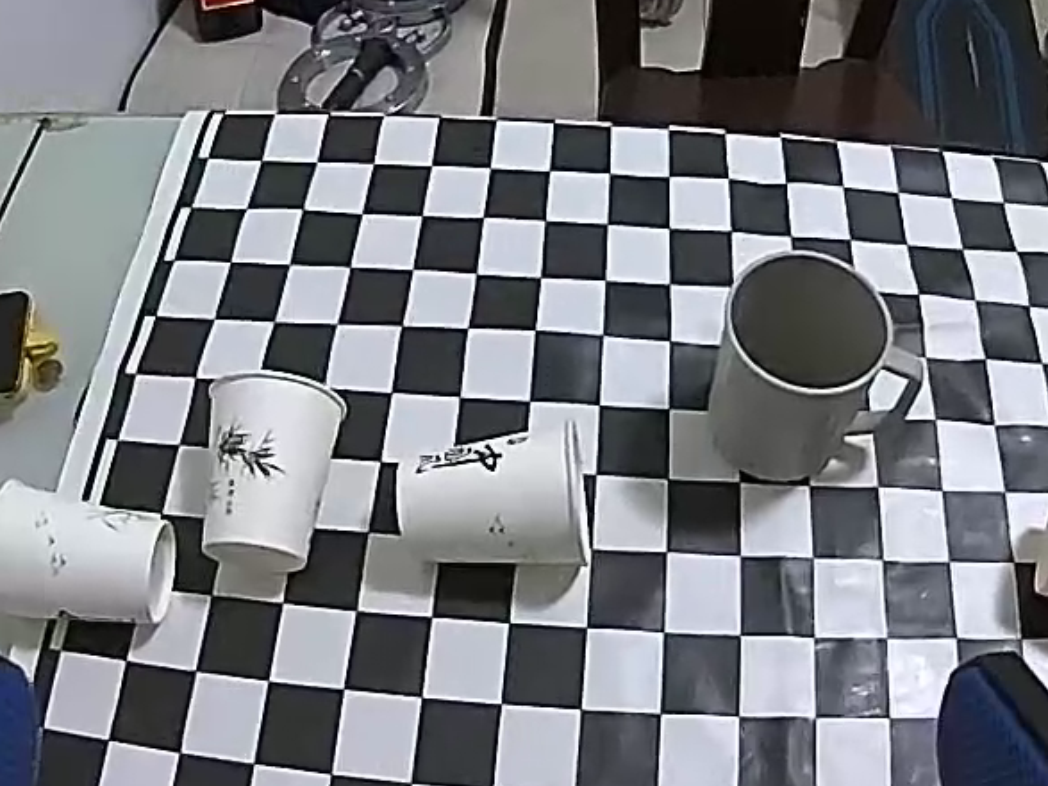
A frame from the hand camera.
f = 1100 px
### Would the grey mug at pixel (806, 331) go between two walls 0.2 metres apart?
(A) No
(B) Yes
B

### Along the viewing direction, how far away is the grey mug at pixel (806, 331)?
(A) 0.569 metres
(B) 0.837 metres
A

